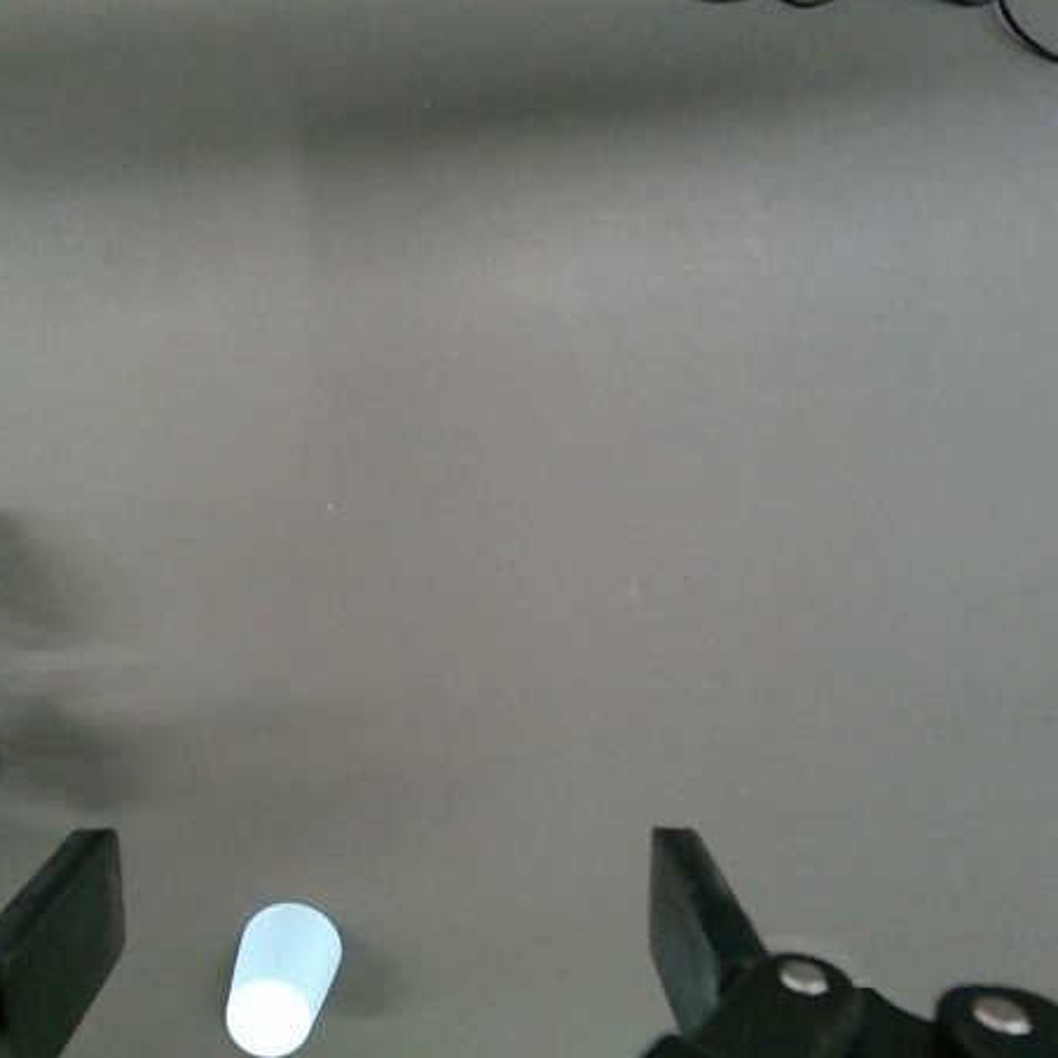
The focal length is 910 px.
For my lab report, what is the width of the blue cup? 2.6 inches
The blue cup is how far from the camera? 23.6 inches
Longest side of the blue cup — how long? 4.2 inches
